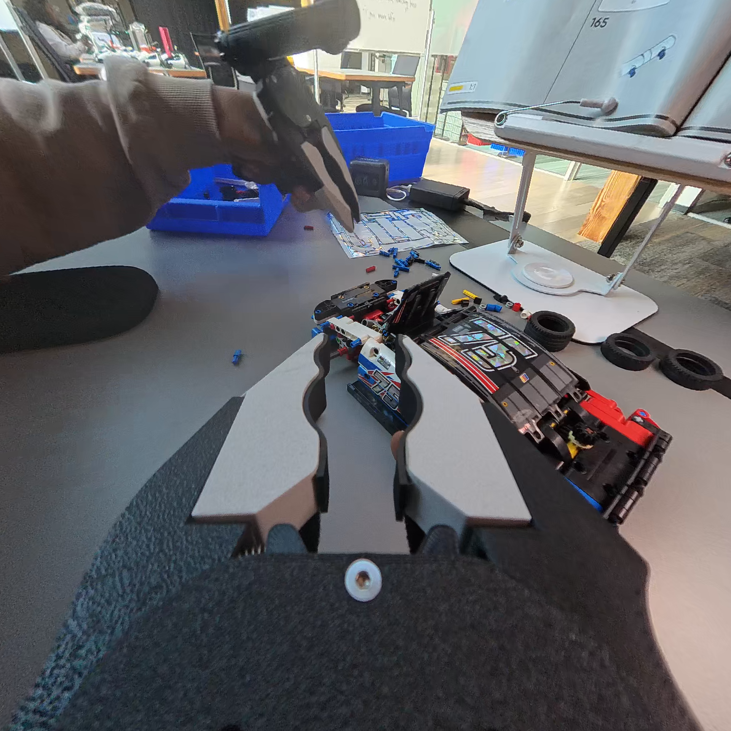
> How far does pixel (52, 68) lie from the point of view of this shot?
Maybe 292.4 centimetres.
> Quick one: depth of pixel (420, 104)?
That's 311.8 centimetres.
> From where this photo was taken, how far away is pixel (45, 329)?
The depth is 28.8 centimetres.
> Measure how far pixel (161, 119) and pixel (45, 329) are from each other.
Close to 22.2 centimetres.
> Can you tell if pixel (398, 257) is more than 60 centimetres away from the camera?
No.
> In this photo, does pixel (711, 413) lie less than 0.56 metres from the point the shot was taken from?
Yes.
